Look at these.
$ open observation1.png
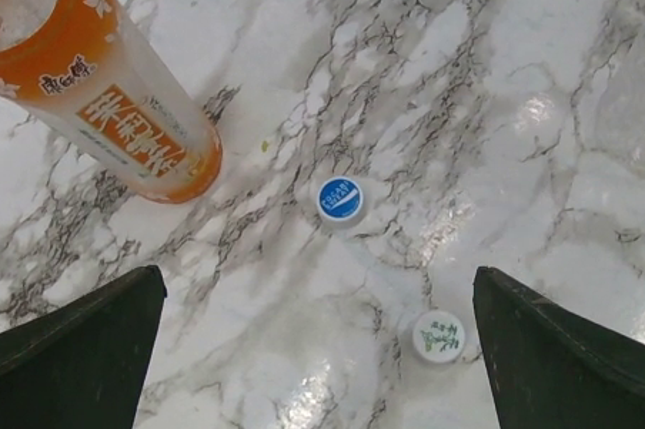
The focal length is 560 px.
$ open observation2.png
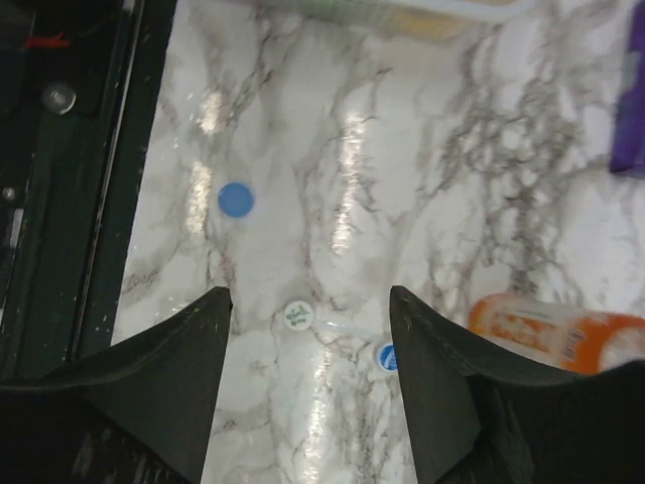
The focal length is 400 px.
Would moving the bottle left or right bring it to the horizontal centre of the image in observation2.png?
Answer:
left
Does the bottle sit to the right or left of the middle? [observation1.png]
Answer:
left
